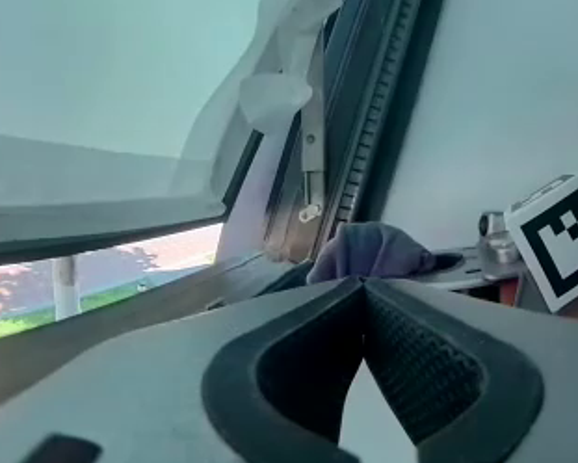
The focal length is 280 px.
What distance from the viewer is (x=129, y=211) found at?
0.960 ft

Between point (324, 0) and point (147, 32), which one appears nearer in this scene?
point (147, 32)

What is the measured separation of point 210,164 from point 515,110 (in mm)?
396

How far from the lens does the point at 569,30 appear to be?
0.174 metres

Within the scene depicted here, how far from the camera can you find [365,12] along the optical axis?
0.879ft

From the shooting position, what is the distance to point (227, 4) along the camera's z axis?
230mm

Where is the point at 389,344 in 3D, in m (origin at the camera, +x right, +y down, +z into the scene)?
(0.033, 0.041, 0.096)

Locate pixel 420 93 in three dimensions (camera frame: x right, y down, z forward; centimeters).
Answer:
(16.4, -16.9, 29.6)

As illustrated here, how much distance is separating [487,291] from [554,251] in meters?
0.049

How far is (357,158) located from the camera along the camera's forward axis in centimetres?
29.9

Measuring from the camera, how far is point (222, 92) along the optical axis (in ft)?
0.982

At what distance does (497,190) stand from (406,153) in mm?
123

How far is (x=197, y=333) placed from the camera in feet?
0.278

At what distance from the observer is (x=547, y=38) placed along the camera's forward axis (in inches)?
7.61

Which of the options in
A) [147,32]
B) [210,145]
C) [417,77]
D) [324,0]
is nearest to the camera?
[147,32]

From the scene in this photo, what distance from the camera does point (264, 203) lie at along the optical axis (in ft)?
1.368

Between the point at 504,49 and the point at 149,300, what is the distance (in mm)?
479

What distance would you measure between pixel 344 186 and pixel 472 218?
16.3cm

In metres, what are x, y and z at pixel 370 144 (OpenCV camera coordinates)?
(0.090, -0.095, 0.292)

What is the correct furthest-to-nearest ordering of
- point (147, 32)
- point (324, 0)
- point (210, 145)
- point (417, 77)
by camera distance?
point (210, 145) > point (417, 77) > point (324, 0) > point (147, 32)

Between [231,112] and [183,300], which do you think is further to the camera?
[231,112]

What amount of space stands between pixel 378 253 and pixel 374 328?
116mm

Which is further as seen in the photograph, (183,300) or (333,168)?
(333,168)
